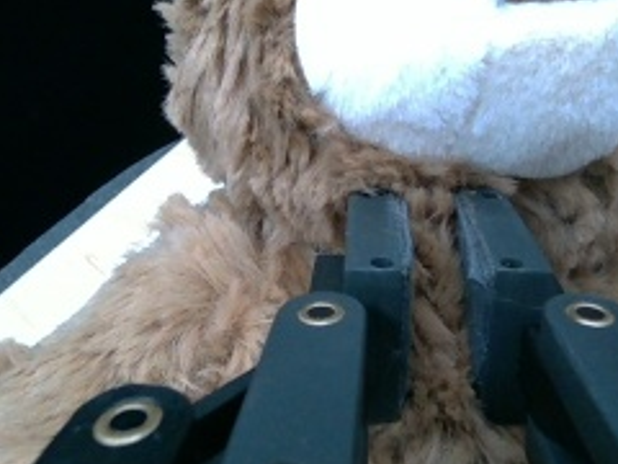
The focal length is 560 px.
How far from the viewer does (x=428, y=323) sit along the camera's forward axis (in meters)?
0.09

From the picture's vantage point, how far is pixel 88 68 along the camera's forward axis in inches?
36.04

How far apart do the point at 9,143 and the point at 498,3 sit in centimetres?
94.9

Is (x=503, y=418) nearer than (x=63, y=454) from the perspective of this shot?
No

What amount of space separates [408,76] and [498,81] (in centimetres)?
1.4

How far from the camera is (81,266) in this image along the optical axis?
471 millimetres

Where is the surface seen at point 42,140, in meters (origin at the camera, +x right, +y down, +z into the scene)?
(-0.412, -0.144, 0.923)

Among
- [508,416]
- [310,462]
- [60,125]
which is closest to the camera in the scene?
[310,462]

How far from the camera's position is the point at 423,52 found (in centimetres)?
8.5

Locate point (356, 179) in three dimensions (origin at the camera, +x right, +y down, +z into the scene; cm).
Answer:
(0.8, -0.9, 9.5)

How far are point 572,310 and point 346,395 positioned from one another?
0.108ft

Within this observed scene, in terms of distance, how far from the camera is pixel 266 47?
94mm

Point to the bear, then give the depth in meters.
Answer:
(451, 68), 0.085 meters

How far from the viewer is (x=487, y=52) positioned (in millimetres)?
82

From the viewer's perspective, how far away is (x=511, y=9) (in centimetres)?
8.0

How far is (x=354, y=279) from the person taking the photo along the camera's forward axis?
0.257 ft

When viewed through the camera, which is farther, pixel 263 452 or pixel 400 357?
pixel 400 357
